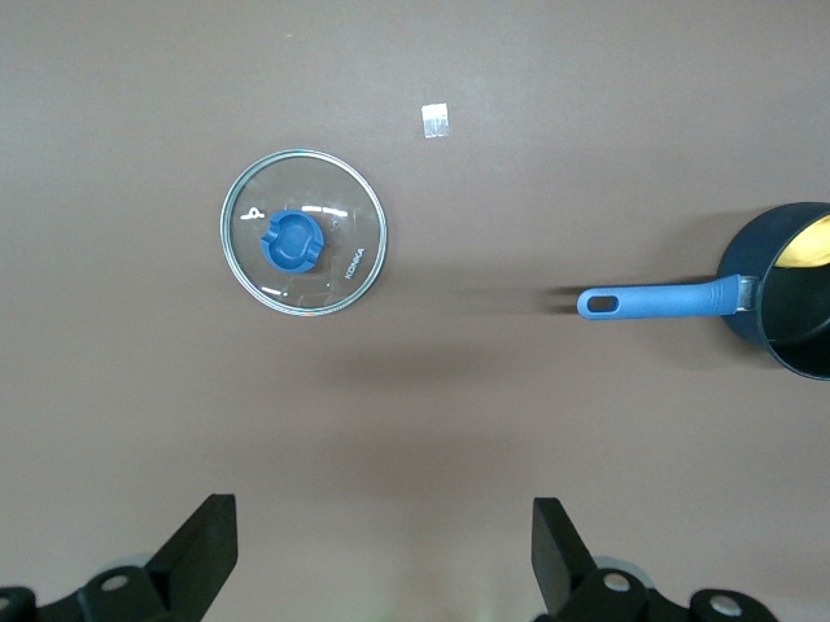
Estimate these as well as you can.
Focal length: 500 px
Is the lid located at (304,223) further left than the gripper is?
yes
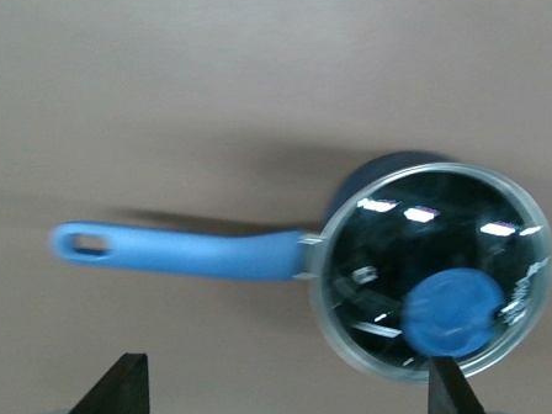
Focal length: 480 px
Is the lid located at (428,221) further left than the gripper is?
no
